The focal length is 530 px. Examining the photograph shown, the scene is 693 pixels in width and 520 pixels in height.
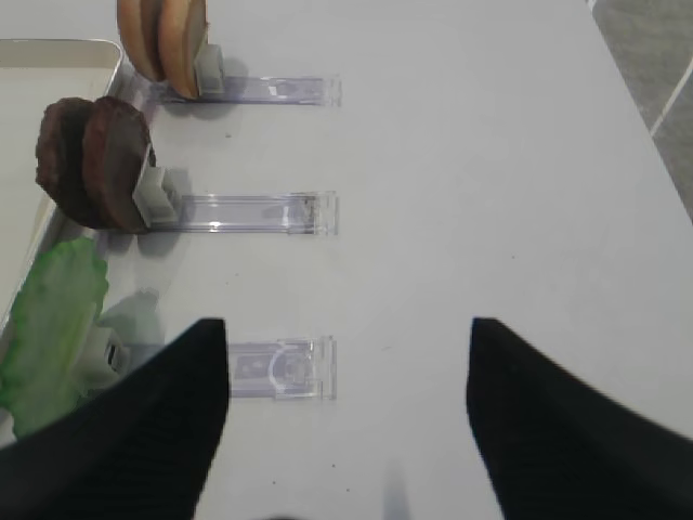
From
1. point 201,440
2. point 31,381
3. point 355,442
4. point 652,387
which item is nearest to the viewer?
point 201,440

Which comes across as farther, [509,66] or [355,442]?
[509,66]

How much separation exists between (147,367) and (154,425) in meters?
0.016

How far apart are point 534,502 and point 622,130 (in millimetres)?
463

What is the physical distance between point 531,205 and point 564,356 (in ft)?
0.421

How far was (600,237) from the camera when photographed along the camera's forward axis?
40.0 cm

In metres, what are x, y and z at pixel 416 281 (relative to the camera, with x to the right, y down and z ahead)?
(0.047, 0.027, 0.374)

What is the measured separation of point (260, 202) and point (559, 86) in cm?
30.9

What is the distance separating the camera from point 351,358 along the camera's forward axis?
338 millimetres

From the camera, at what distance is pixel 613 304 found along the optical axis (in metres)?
0.366

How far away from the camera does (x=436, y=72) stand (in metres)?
0.519

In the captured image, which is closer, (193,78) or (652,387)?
(652,387)

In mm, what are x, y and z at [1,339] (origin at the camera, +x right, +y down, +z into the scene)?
(-193, 53, 295)

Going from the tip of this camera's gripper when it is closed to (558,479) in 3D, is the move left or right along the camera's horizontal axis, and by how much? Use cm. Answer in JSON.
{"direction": "right", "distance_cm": 3.0}

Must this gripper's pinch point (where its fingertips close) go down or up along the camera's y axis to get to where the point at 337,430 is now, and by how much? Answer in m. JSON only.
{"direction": "down", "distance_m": 0.085}

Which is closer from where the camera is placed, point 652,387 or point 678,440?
point 678,440

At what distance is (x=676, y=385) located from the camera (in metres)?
0.333

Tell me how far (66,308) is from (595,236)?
357 mm

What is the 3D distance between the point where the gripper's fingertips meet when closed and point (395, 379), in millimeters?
218

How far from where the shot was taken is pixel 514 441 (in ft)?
0.311

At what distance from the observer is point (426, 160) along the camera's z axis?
446 mm

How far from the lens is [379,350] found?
1.122 ft

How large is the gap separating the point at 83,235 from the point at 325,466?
0.798ft

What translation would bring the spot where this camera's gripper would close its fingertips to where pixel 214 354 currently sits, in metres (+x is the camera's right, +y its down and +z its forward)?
(-0.027, -0.002, -0.014)

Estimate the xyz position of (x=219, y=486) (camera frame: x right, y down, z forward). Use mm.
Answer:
(-71, 133, 292)

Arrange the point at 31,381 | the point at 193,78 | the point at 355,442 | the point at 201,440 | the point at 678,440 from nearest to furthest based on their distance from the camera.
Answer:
the point at 678,440
the point at 201,440
the point at 31,381
the point at 355,442
the point at 193,78

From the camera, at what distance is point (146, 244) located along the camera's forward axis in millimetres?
390
